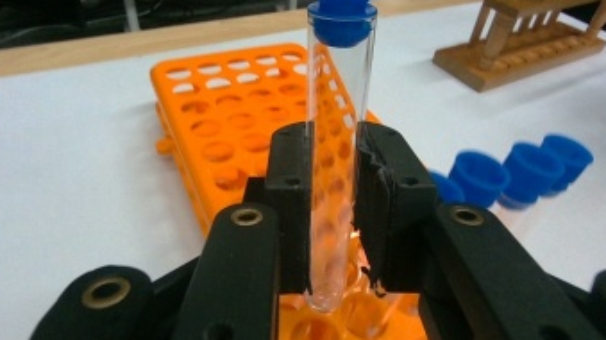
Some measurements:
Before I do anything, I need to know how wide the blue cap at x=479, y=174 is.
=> 1.4 cm
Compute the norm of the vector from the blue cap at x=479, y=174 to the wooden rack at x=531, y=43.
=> 42.4 cm
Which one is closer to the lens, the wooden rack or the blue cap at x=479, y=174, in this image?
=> The blue cap
